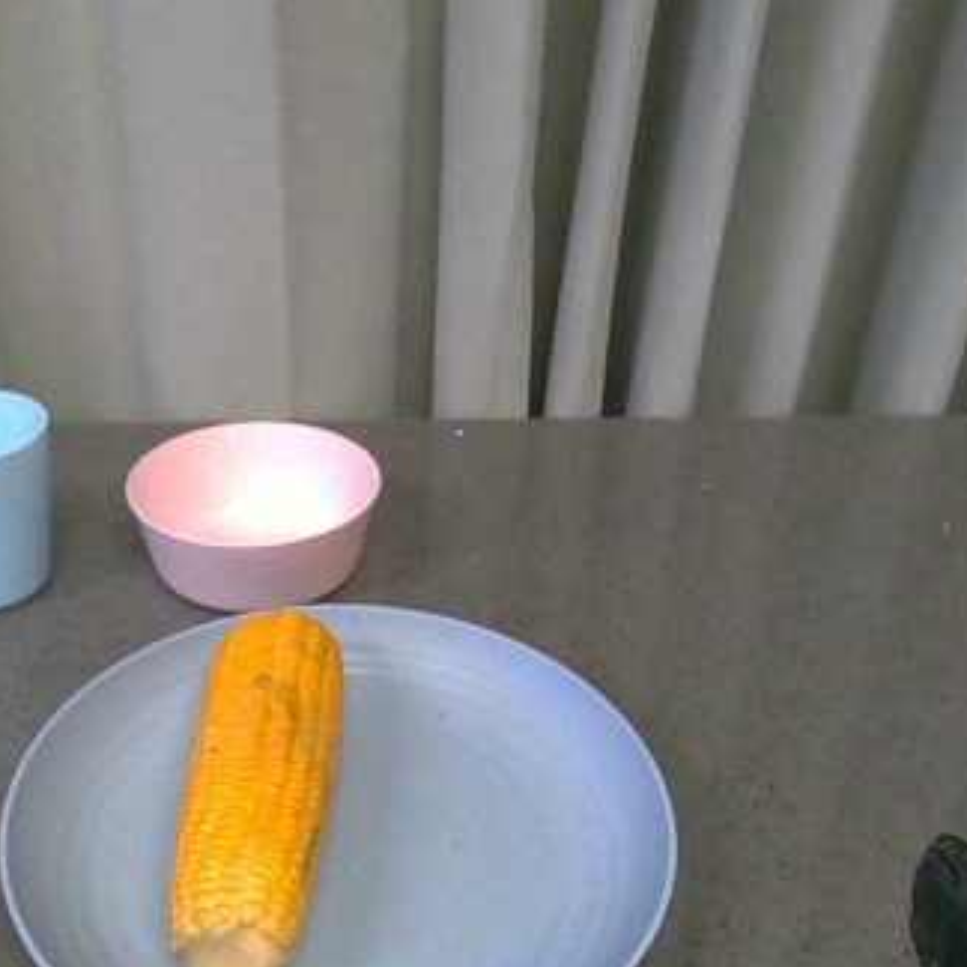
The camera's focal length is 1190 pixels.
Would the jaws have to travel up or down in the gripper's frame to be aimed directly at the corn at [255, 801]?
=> down
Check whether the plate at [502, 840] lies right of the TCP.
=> yes
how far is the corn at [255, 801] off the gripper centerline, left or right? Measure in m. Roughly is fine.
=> left 0.03 m
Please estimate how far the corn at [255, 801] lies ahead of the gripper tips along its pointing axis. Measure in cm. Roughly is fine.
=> 22 cm
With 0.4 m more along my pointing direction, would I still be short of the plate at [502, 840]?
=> no
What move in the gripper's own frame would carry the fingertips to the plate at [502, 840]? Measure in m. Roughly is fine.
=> right 0.06 m / down 0.21 m / forward 0.24 m
